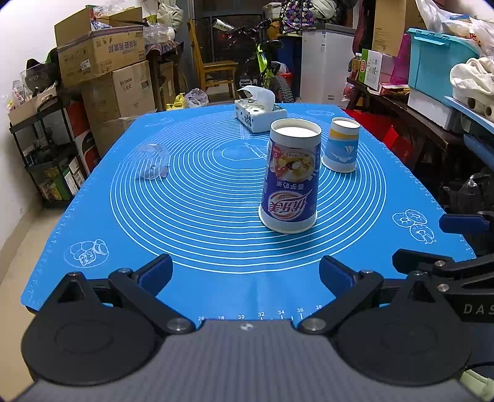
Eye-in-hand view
Input: If the two objects were slid sideways until they lined up along the camera's line of sight, which would block the other from view, the tall purple paper cup or the bicycle?
Output: The tall purple paper cup.
Input: If each object's y is its pixel distance from the top edge of the image, which is farther from zero, the tall purple paper cup or the bicycle?
Output: The tall purple paper cup.
